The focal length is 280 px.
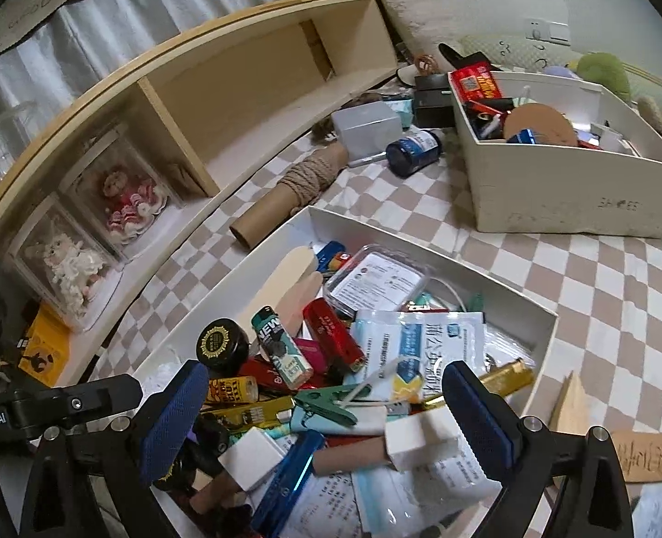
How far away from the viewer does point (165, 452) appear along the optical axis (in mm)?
64

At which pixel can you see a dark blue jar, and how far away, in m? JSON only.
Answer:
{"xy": [413, 150], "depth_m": 0.348}

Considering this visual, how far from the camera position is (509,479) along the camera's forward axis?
49 millimetres

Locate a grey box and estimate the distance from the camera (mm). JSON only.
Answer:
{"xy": [367, 123], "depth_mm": 375}

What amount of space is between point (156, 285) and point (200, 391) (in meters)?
0.35

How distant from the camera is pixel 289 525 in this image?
11.5cm

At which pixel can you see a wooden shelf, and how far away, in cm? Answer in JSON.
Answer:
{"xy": [240, 104], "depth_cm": 64.6}

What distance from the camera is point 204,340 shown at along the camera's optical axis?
23.1 centimetres

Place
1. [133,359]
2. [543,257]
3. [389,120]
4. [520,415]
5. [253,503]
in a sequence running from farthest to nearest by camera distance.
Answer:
[389,120], [133,359], [543,257], [253,503], [520,415]

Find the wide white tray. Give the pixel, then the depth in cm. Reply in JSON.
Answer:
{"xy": [485, 289], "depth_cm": 20.0}

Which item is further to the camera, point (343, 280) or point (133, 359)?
point (133, 359)

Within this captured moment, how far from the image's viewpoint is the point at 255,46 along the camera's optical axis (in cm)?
60.3

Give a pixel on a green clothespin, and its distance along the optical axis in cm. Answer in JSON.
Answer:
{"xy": [324, 403], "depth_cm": 16.7}

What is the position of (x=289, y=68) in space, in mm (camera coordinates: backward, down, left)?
(-714, -620, 125)

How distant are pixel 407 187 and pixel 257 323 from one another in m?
0.26

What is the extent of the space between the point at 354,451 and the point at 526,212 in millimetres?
277

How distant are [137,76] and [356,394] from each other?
47.7 centimetres

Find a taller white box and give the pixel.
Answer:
(569, 195)

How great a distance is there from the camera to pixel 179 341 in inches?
9.66

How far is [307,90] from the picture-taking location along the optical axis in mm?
794

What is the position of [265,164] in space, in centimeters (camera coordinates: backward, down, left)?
(-49.8, -19.7, 12.2)

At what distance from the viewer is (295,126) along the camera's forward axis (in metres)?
0.55

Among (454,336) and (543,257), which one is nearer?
(454,336)
